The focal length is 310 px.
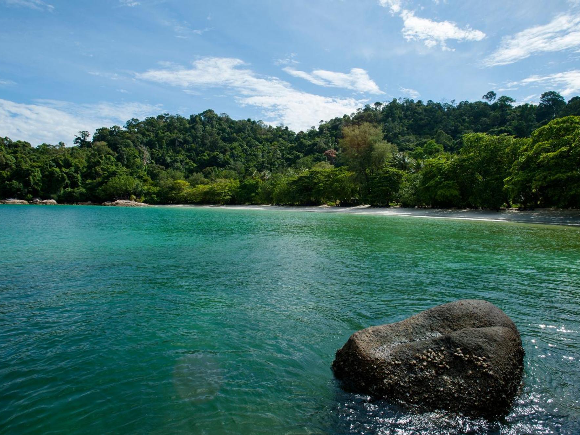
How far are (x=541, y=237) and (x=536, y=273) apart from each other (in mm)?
13339

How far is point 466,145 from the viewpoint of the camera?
45636 mm

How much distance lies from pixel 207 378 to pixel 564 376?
6125mm

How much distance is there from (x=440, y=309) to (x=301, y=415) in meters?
3.05

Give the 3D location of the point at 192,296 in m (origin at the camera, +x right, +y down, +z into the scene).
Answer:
(-3.00, 2.44, 9.84)

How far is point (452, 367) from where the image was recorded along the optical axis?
4.53 m

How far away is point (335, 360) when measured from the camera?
218 inches

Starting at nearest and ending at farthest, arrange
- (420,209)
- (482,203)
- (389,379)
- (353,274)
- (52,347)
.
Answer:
1. (389,379)
2. (52,347)
3. (353,274)
4. (482,203)
5. (420,209)

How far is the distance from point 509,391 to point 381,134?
2645 inches

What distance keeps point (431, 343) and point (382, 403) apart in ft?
3.91

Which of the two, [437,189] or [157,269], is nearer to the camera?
[157,269]

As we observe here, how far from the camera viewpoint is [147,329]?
24.1 feet

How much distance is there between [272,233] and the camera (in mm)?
26480

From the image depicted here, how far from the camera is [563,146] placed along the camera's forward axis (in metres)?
32.2

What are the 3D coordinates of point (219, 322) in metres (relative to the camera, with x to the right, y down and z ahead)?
(-1.72, 2.57, 7.79)

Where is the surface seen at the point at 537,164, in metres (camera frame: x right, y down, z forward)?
(26.80, -5.70, 33.07)

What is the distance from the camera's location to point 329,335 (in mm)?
7033

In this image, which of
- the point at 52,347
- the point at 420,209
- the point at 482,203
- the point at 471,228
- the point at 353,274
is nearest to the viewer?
the point at 52,347

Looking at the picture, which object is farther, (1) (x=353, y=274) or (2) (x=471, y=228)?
(2) (x=471, y=228)

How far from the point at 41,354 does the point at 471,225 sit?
34586 millimetres

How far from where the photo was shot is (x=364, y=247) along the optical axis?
1880 cm

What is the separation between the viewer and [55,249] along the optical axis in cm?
1785

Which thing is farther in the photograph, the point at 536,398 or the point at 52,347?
the point at 52,347
